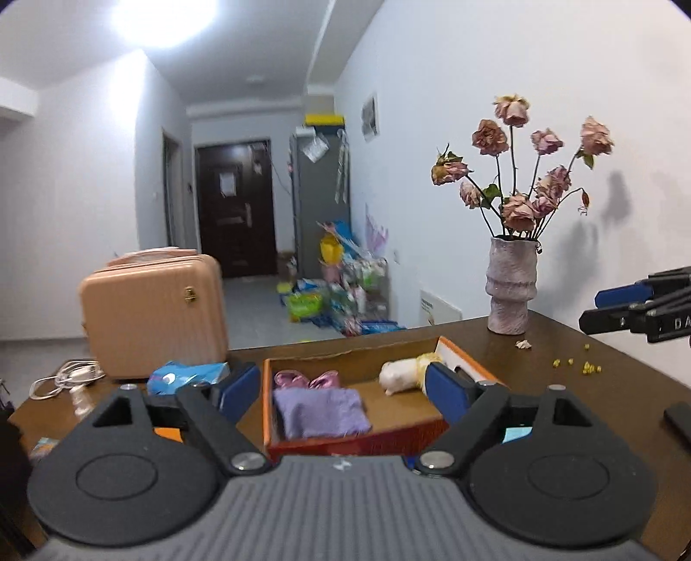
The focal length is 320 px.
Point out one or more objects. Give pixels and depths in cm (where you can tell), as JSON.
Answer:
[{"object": "blue packet", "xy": [186, 378]}, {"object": "pink suitcase", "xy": [153, 315], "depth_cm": 53.6}, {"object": "folded purple cloth", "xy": [320, 412], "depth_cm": 44.1}]

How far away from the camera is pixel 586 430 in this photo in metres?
0.058

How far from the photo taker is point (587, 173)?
61.7 centimetres

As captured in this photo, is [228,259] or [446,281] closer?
[446,281]

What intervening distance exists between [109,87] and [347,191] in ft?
8.596

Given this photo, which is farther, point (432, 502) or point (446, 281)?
point (446, 281)

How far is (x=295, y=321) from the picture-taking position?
3002 millimetres

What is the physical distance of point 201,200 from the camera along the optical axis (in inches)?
171.56

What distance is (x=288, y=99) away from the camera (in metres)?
4.019

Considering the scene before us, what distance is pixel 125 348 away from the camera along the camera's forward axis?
0.533 metres

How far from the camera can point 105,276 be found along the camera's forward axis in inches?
19.67

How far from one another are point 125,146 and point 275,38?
1.687 metres

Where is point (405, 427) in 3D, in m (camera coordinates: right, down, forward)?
(0.072, 0.163, 0.352)

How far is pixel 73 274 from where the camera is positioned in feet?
7.226

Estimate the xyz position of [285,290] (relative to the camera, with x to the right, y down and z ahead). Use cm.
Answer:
(-63.2, 1.3, 343.0)

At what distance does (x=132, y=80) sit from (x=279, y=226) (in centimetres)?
305.9

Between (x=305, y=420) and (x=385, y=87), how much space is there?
2.135 metres

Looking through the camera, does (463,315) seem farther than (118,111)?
No
